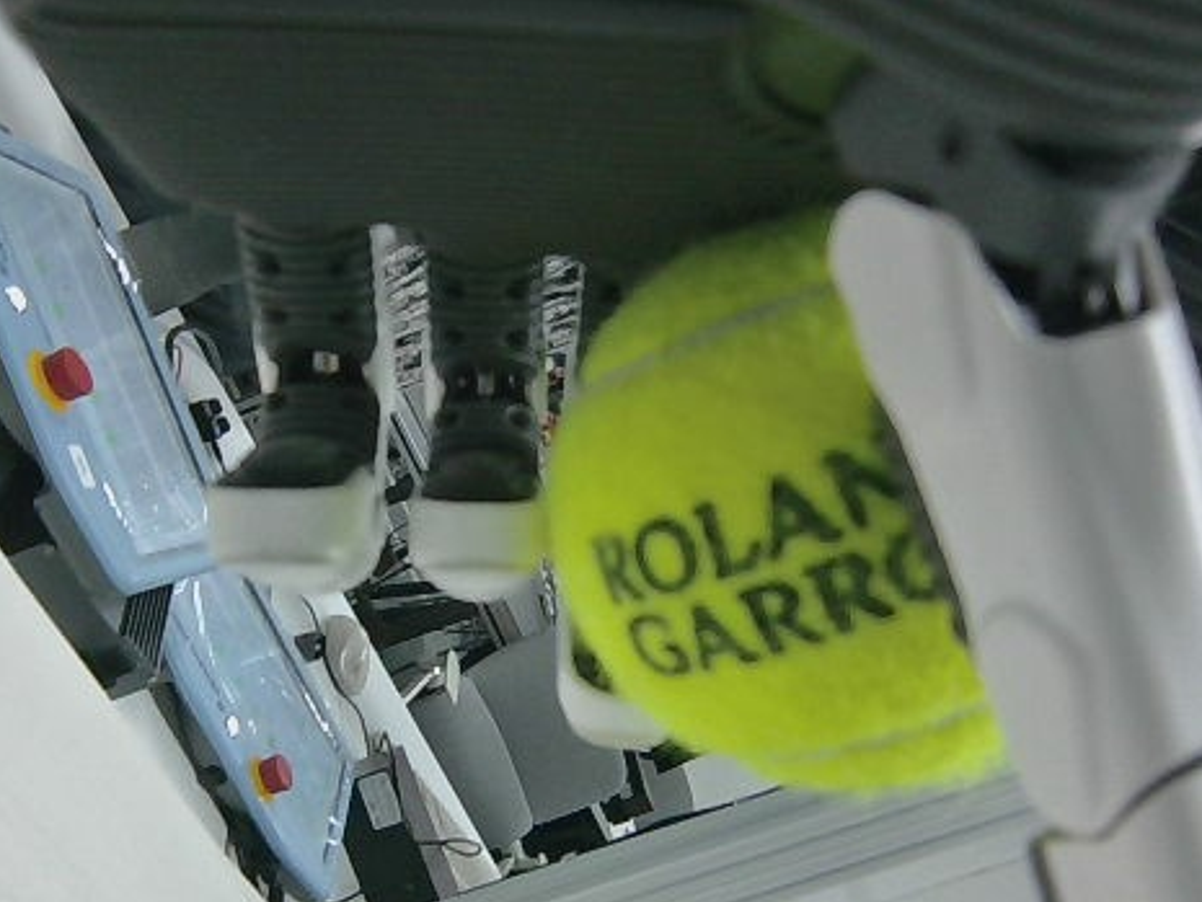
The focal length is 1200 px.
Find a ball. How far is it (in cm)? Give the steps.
Pixel: (776, 556)
Endpoints: (652, 278), (817, 790)
Apparent span = sqrt((817 - 652)**2 + (790 - 278)**2) = 538 px
Physical span ~ 5.1 cm
Distance from the camera = focal length * physical span / apparent span = 1200 * 5.1 / 538 = 11.4 cm
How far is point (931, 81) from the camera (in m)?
0.07
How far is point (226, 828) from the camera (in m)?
0.86
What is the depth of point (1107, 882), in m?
0.08
